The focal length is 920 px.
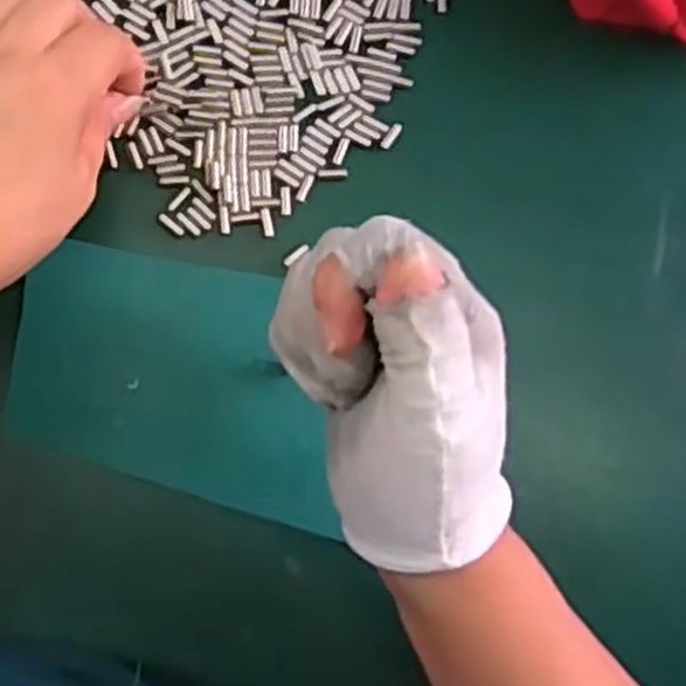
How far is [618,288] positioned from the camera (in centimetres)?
43.9

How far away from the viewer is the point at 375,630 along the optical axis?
1.303 ft

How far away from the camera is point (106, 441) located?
1.307ft

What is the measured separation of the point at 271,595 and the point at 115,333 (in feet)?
0.429

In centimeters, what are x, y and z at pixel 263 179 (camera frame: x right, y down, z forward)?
(-3.6, -7.4, 41.0)

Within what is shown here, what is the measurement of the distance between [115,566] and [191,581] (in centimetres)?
3.3

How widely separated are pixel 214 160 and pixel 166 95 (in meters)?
0.038

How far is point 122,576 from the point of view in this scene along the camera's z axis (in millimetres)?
392

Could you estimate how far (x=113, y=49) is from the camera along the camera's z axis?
1.175ft

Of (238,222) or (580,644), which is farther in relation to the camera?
(238,222)

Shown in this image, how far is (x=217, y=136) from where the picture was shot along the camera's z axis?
1.341ft

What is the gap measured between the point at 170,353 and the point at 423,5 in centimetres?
20.1

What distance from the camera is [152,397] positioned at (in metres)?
0.404

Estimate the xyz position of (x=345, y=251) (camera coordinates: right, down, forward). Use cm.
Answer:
(0.0, -2.9, 28.9)

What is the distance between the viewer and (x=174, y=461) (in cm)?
40.4

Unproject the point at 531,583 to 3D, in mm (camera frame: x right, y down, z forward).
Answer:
(63, 81, 332)

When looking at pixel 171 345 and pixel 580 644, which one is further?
pixel 171 345

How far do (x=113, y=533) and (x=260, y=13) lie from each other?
0.796 feet

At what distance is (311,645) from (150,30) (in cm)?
28.0

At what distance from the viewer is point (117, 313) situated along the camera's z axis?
40.2cm
